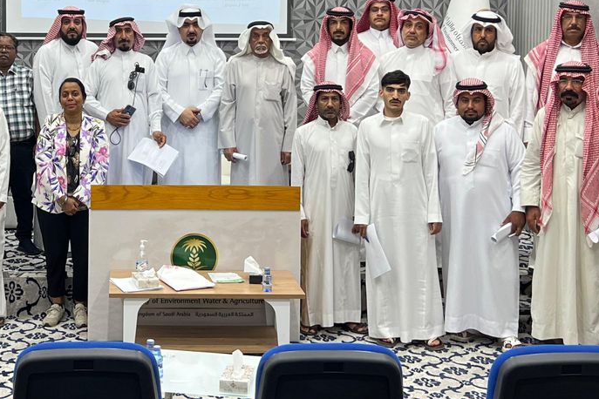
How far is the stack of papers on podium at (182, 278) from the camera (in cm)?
493.4
